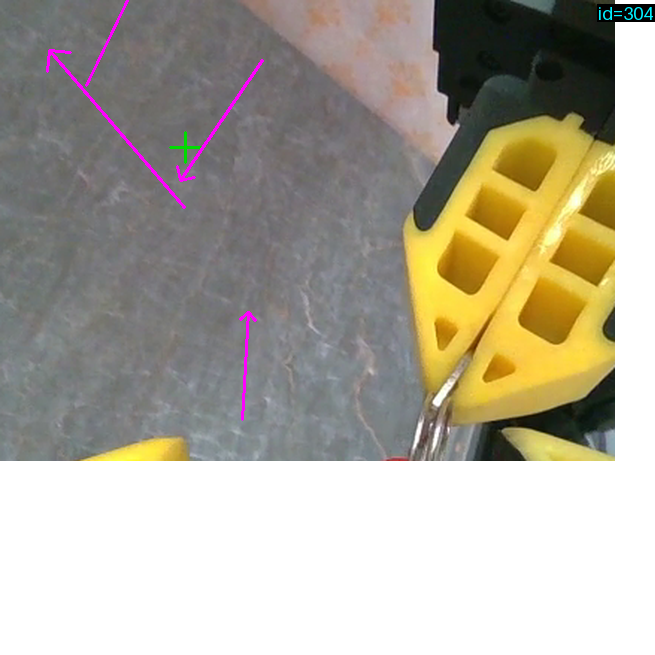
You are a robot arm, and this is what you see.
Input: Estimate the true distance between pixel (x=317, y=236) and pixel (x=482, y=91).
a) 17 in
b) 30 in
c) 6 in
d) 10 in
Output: a
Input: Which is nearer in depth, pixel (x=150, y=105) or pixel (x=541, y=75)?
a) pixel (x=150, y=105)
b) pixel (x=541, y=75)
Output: b
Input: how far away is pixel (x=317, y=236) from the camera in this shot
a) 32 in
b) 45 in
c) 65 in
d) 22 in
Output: d
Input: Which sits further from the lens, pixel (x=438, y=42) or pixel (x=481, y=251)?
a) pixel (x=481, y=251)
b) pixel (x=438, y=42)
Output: b
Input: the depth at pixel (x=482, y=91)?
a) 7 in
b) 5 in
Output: b
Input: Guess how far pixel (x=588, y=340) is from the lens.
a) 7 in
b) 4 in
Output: b
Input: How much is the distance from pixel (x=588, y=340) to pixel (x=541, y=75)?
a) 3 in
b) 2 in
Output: b
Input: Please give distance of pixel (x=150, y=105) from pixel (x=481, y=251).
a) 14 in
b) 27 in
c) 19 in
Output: c
